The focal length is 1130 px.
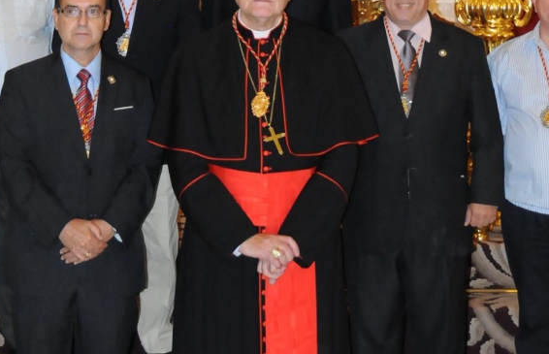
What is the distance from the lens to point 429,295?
415 centimetres

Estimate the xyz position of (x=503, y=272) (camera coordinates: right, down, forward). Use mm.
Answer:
(1124, 465, 5600)

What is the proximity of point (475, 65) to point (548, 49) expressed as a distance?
0.31 meters

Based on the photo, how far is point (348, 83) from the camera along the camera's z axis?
3903mm

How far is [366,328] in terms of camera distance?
4.21 meters

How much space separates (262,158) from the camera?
3.84 meters

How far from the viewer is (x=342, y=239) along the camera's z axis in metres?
4.35

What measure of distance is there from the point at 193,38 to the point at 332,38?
486 mm

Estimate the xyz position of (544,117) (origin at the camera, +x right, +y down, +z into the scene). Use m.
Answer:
(1.00, -0.22, 4.21)

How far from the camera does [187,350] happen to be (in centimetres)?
389

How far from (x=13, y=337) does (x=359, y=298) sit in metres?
1.51

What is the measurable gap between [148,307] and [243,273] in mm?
1041

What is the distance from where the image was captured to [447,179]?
4.12 metres

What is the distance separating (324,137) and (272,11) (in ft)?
1.53

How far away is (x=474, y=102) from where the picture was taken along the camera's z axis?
4.17 metres

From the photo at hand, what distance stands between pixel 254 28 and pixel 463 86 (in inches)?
32.4

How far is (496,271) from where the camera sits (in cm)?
559

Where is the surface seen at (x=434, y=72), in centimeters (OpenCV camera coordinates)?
(58, -38, 413)
